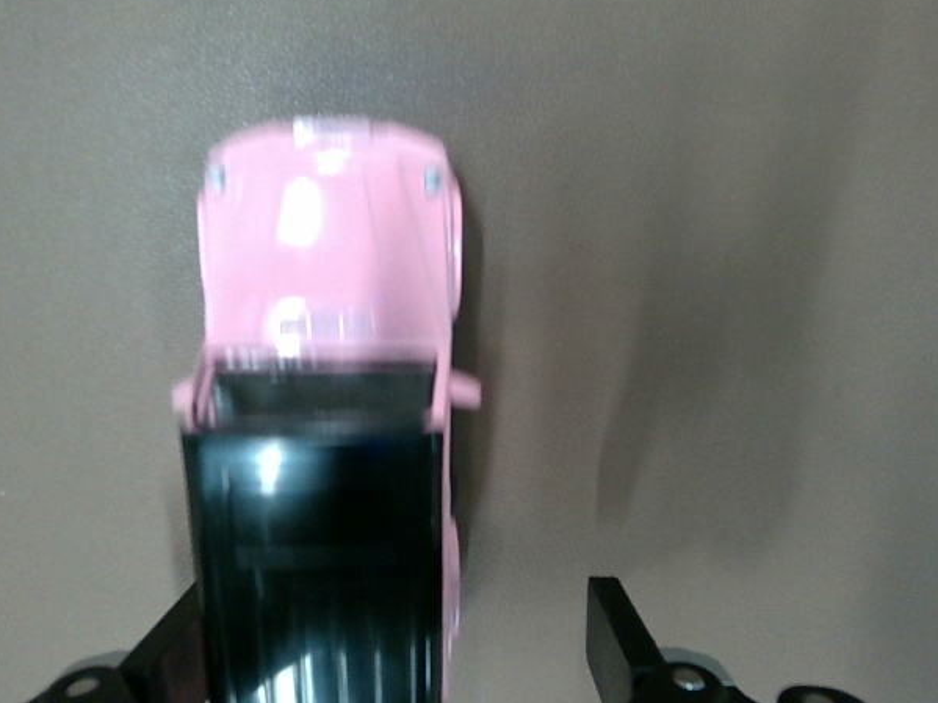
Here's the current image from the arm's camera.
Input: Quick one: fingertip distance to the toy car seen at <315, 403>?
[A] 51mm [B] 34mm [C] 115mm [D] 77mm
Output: D
